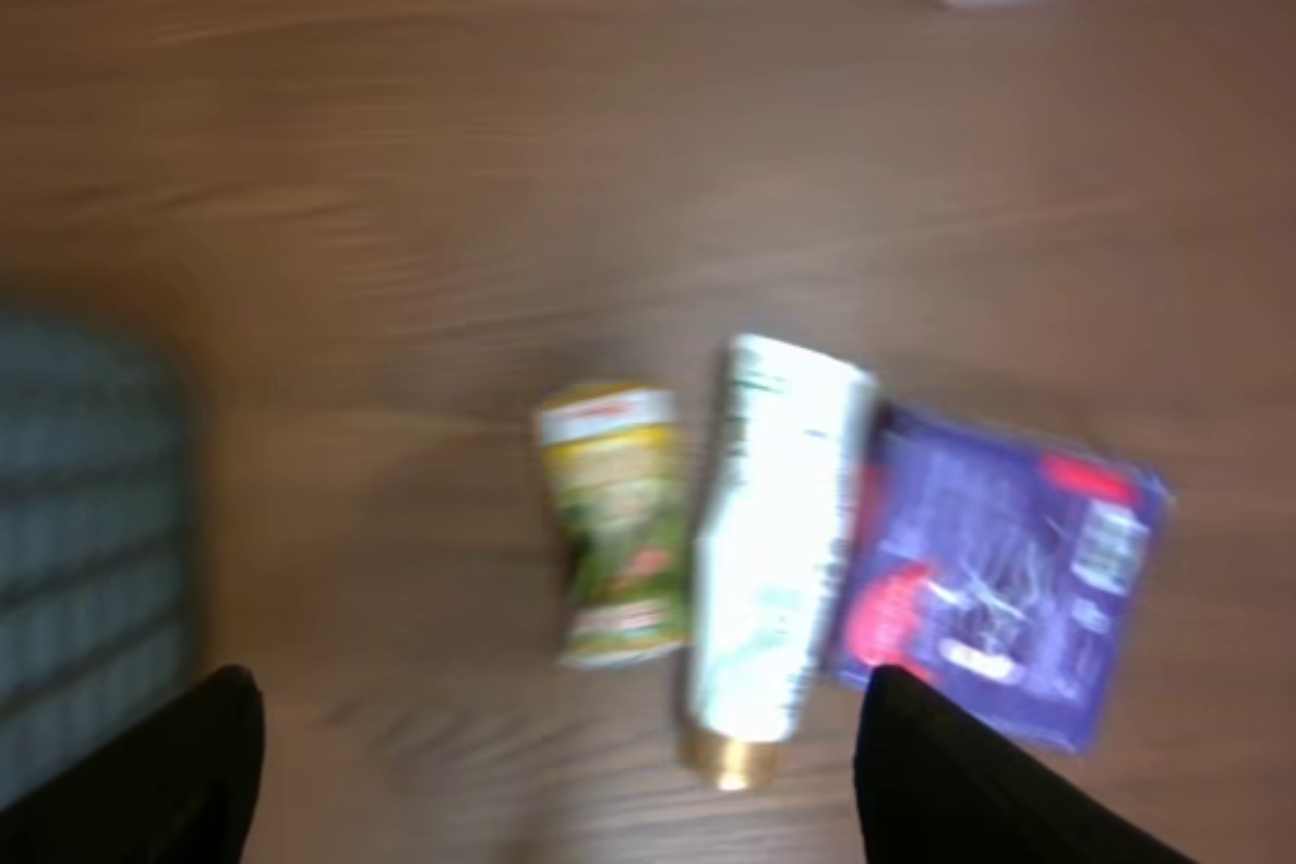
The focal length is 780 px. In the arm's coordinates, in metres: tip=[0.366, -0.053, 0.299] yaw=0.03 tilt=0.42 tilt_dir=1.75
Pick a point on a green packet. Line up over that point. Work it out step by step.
Green packet: pixel (608, 440)
Going straight down, the gripper lands at: (583, 483)
Offset right in the image ≈ 0.012 m
Offset up in the image ≈ 0.021 m
Image right, in the arm's axes = (cos(yaw), sin(yaw)) = (cos(0.03), sin(0.03)) = (1.000, 0.030)
Image up, in the arm's axes = (-sin(yaw), cos(yaw)) = (-0.030, 1.000)
Move = offset right × image right + offset up × image up = 0.012 × (1.000, 0.030) + 0.021 × (-0.030, 1.000) = (0.011, 0.021) m
New position = tip + move = (0.366, -0.053) + (0.011, 0.021) = (0.377, -0.032) m
Distance to move = √(0.011² + 0.021²) = 0.024 m
Already lined up (within 0.02 m)? 0.024 ≥ 0.02, so no
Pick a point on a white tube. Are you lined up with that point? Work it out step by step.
White tube: pixel (774, 536)
Going straight down, the gripper lands at: (583, 483)
Offset right in the image ≈ 0.090 m
Offset up in the image ≈ -0.025 m
Image right, in the arm's axes = (cos(yaw), sin(yaw)) = (cos(0.03), sin(0.03)) = (1.000, 0.030)
Image up, in the arm's axes = (-sin(yaw), cos(yaw)) = (-0.030, 1.000)
Move = offset right × image right + offset up × image up = 0.090 × (1.000, 0.030) + (-0.025) × (-0.030, 1.000) = (0.091, -0.022) m
New position = tip + move = (0.366, -0.053) + (0.091, -0.022) = (0.457, -0.075) m
Distance to move = √(0.091² + (-0.022)²) = 0.094 m
Lined up (within 0.02 m)? 0.094 ≥ 0.02, so no
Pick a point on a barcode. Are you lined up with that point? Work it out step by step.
Barcode: pixel (1110, 548)
Going straight down, the gripper lands at: (583, 483)
Offset right in the image ≈ 0.230 m
Offset up in the image ≈ -0.024 m
Image right, in the arm's axes = (cos(yaw), sin(yaw)) = (cos(0.03), sin(0.03)) = (1.000, 0.030)
Image up, in the arm's axes = (-sin(yaw), cos(yaw)) = (-0.030, 1.000)
Move = offset right × image right + offset up × image up = 0.230 × (1.000, 0.030) + (-0.024) × (-0.030, 1.000) = (0.231, -0.017) m
New position = tip + move = (0.366, -0.053) + (0.231, -0.017) = (0.597, -0.070) m
Distance to move = √(0.231² + (-0.017)²) = 0.232 m
Lined up (within 0.02 m)? 0.232 ≥ 0.02, so no
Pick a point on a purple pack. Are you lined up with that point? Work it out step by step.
Purple pack: pixel (1009, 524)
Going straight down, the gripper lands at: (583, 483)
Offset right in the image ≈ 0.187 m
Offset up in the image ≈ -0.014 m
Image right, in the arm's axes = (cos(yaw), sin(yaw)) = (cos(0.03), sin(0.03)) = (1.000, 0.030)
Image up, in the arm's axes = (-sin(yaw), cos(yaw)) = (-0.030, 1.000)
Move = offset right × image right + offset up × image up = 0.187 × (1.000, 0.030) + (-0.014) × (-0.030, 1.000) = (0.187, -0.008) m
New position = tip + move = (0.366, -0.053) + (0.187, -0.008) = (0.553, -0.061) m
Distance to move = √(0.187² + (-0.008)²) = 0.187 m
Lined up (within 0.02 m)? 0.187 ≥ 0.02, so no
